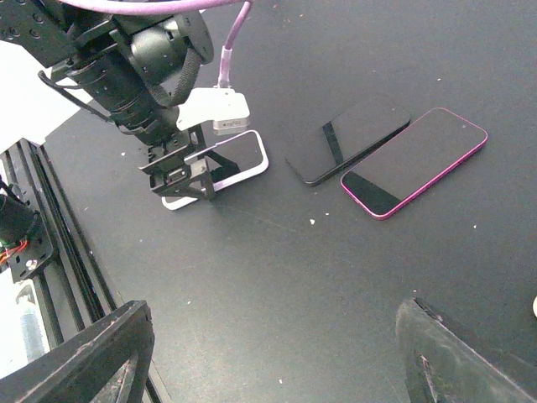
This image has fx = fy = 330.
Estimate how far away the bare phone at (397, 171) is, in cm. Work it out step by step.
Real size ≈ 15.0 cm
Edges: (356, 202), (467, 120)
Size in pixels = √((467 − 356)² + (202 − 120)²) = 138 px
Depth = focal length × real size / size in pixels = 330 × 15.0 / 138 = 35.9 cm
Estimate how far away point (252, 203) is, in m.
0.404
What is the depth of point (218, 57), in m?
0.619
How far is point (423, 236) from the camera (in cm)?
31.2
